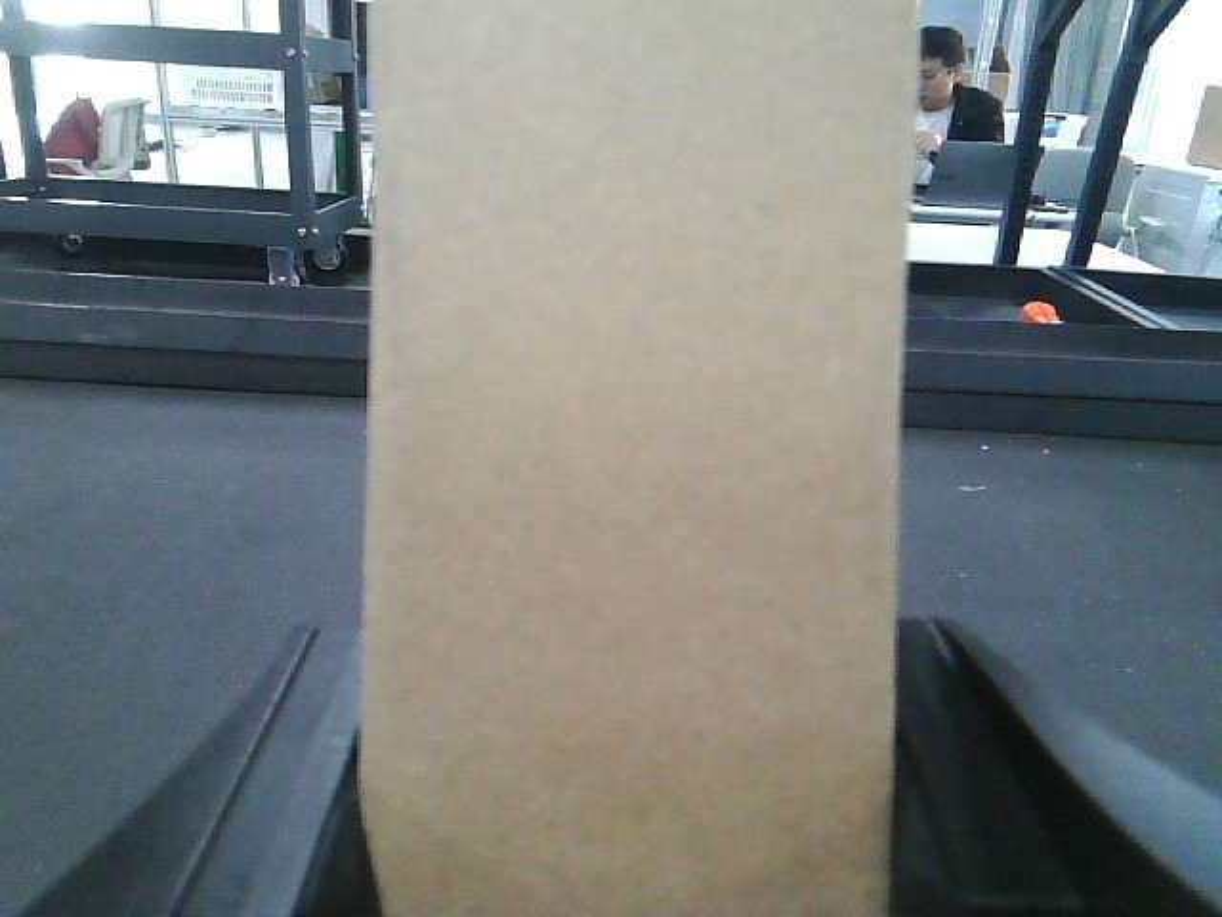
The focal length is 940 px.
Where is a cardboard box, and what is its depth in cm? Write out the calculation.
Position in the image: (631, 383)
Edge pixels: (369, 454), (898, 461)
Span in pixels = sqrt((898 - 369)^2 + (461 - 454)^2) = 529 px
Actual span ≈ 5.0 cm
Depth = focal length * actual span / span in pixels = 940 * 5.0 / 529 = 8.9 cm
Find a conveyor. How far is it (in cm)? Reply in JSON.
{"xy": [155, 554], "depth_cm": 65.4}
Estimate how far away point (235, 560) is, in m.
0.649
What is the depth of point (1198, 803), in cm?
7.3
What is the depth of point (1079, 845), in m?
0.073
